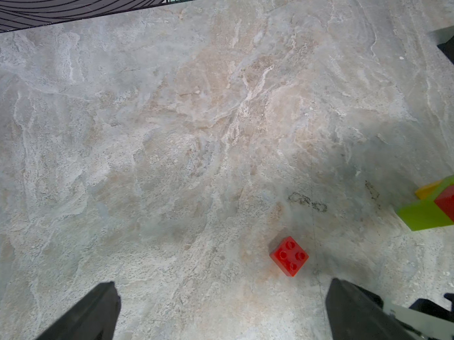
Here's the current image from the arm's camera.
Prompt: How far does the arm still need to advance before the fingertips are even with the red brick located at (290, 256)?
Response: 13.0cm.

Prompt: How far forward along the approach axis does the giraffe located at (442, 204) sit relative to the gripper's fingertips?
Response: 14.8cm.

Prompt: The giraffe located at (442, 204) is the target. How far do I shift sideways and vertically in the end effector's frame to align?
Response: 25.8cm to the right, 6.5cm down.

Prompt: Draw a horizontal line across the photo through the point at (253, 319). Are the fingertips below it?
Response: No.

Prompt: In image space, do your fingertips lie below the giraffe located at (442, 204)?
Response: Yes.

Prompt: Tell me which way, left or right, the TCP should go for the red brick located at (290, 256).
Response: Right.

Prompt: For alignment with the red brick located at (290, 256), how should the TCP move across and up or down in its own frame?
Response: 8.3cm to the right, 12.5cm down.

